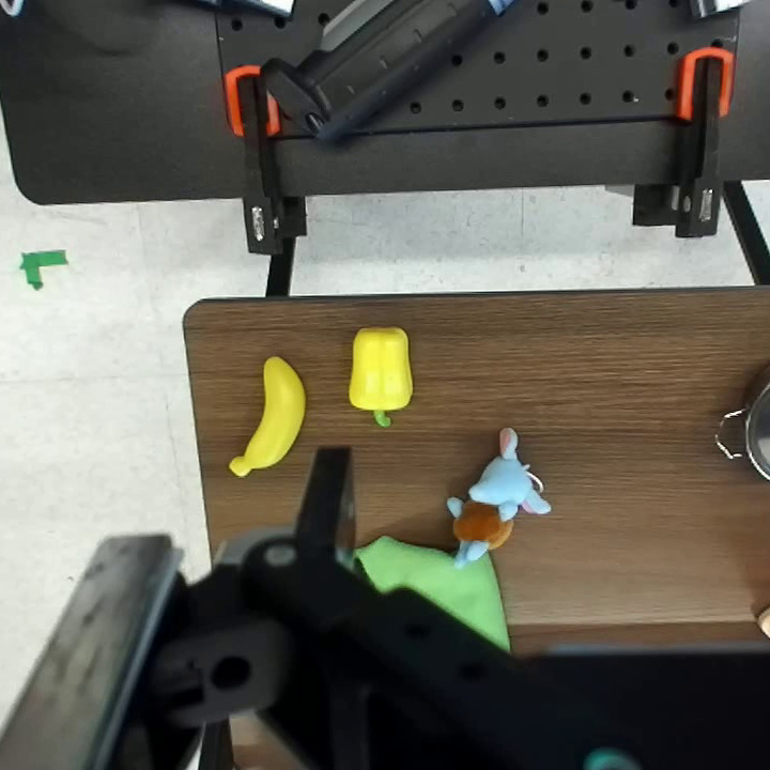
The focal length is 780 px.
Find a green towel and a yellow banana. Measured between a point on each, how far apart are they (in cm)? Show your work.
Green towel: at (401, 565), depth ≈ 61.9 cm
Yellow banana: at (282, 413), depth ≈ 57.1 cm
Offset across the image ≈ 14.8 cm
Depth offset = 61.9 − 57.1 = 4.8 cm
Straight-line distance = √(offset across the image² + depth offset²) = √(14.8² + 4.8²) = 15.6 cm
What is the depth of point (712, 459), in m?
0.61
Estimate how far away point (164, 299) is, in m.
1.27
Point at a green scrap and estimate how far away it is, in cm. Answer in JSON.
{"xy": [40, 258], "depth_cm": 125.5}
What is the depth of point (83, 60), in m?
0.48
